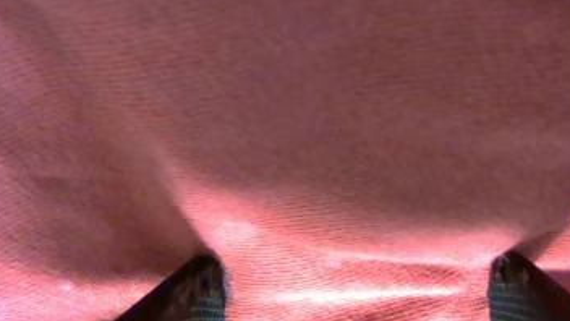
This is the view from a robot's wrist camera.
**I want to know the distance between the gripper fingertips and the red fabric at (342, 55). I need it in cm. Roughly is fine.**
4

